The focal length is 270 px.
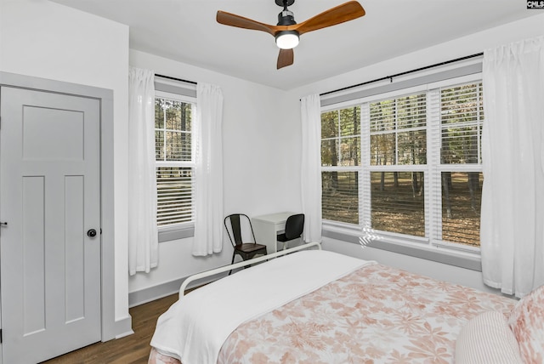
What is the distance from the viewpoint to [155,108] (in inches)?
119

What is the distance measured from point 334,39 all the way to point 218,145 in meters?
1.76

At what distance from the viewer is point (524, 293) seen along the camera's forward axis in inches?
88.8

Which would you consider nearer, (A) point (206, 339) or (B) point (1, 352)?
(A) point (206, 339)

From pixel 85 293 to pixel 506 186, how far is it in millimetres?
3612

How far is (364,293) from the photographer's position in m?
1.76

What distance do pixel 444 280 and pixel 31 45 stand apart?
4.08m

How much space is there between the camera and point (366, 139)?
3.43 m

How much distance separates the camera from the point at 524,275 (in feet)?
7.38

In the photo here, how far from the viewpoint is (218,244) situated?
11.2 ft

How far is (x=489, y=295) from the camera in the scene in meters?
1.72

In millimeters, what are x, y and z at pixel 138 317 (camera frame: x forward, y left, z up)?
(2670, 1303, -1320)

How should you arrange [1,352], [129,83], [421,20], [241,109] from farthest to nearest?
[241,109]
[129,83]
[421,20]
[1,352]

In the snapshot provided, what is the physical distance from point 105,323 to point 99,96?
1882 mm

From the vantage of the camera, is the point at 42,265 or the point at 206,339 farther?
the point at 42,265

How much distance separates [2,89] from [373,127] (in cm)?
344

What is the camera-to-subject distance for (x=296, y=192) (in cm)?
421

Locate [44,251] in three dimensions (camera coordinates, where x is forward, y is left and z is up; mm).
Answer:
(2062, 1710, -521)

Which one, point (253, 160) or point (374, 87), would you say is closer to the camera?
point (374, 87)

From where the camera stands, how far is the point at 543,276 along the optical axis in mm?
2170

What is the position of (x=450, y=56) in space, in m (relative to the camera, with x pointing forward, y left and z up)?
(2.70, -1.76, 1.24)

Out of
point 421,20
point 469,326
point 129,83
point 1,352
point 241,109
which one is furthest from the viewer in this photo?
point 241,109

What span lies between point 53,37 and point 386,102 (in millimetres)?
3222
